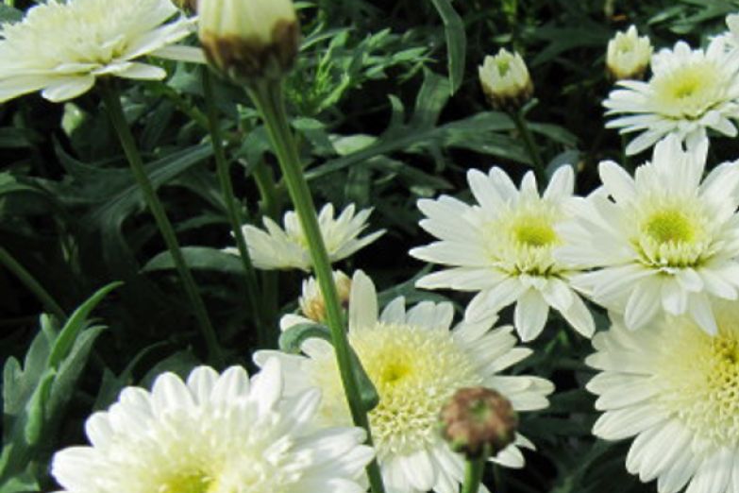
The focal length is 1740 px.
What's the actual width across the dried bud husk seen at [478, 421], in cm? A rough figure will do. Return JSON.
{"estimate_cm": 1}
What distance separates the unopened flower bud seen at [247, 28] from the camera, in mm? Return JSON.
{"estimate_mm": 245}
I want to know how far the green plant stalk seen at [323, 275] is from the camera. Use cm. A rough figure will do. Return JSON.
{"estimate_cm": 27}
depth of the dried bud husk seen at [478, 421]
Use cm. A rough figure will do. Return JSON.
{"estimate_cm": 26}
